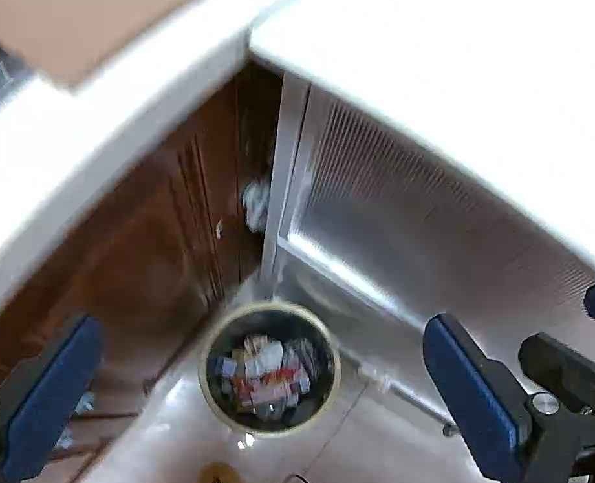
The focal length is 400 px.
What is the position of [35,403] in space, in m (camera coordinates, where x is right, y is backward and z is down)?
(-0.052, -0.064, 0.035)

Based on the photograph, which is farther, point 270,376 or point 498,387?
point 270,376

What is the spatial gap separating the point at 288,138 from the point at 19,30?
247mm

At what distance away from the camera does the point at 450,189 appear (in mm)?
290

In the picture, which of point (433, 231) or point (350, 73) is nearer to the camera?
point (350, 73)

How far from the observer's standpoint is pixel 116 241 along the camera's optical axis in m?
0.29

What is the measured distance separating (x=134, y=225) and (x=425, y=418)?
33.09 inches

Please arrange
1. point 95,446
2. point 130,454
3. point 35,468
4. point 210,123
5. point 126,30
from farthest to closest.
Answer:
1. point 130,454
2. point 95,446
3. point 210,123
4. point 126,30
5. point 35,468

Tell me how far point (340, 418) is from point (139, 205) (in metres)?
0.73

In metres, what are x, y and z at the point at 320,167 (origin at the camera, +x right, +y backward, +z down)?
(0.023, -0.385, -0.072)

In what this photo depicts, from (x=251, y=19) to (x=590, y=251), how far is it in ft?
0.90

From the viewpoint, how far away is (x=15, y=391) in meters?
0.06

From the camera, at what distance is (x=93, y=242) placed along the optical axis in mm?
263

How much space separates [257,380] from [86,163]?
634 mm

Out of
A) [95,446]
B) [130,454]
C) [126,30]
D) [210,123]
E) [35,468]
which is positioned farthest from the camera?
[130,454]

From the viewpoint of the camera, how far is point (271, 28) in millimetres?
240

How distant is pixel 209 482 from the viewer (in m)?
0.74

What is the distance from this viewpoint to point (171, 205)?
349 millimetres

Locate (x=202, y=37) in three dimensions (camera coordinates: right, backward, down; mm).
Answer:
(-59, -225, -130)

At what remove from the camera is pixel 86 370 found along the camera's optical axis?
0.293ft

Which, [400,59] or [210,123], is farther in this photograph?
[210,123]

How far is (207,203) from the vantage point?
1.396 ft

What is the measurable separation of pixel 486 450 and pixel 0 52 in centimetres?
34.5
